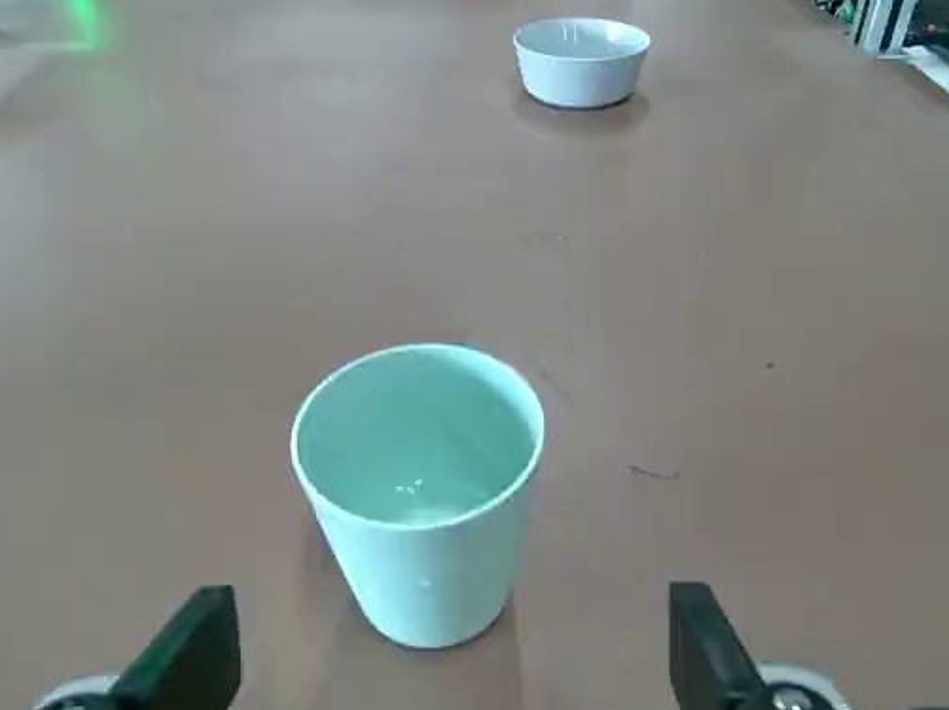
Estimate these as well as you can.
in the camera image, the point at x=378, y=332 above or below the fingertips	above
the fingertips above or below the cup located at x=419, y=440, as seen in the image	below
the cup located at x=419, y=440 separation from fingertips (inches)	4.7
